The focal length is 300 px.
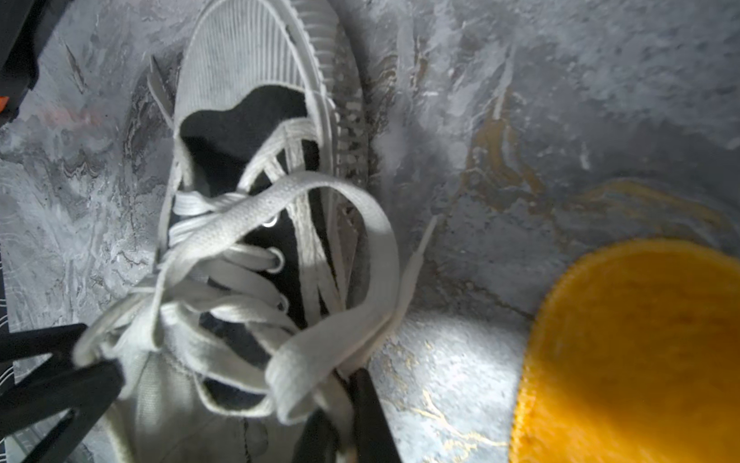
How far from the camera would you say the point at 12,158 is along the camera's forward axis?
0.311m

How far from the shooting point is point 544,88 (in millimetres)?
102

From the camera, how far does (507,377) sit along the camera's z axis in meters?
0.118

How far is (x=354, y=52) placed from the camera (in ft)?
0.413

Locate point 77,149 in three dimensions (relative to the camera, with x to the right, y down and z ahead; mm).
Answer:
(-254, -66, 241)

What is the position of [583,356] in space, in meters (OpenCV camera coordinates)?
(0.067, 0.036, 0.103)

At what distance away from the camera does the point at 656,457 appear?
97mm

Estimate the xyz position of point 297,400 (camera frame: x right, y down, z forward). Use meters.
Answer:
(-0.017, 0.036, 0.071)

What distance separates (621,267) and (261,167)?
0.408ft

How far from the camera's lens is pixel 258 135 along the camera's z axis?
126 mm

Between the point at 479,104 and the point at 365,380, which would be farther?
the point at 479,104

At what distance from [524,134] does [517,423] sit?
0.308 ft

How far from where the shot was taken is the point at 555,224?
0.105 metres

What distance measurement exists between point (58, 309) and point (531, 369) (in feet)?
1.351

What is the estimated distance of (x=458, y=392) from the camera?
126mm

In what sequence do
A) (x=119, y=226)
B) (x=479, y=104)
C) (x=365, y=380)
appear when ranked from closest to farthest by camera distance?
(x=365, y=380)
(x=479, y=104)
(x=119, y=226)

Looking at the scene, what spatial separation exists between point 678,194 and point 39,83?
1.493 ft

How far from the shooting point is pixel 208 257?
114 millimetres

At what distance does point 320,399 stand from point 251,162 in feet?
0.286

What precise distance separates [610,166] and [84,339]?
0.197 m

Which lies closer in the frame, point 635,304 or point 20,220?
point 635,304

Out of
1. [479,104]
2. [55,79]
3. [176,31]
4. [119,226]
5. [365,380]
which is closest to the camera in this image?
[365,380]

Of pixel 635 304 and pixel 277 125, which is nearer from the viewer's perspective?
pixel 635 304
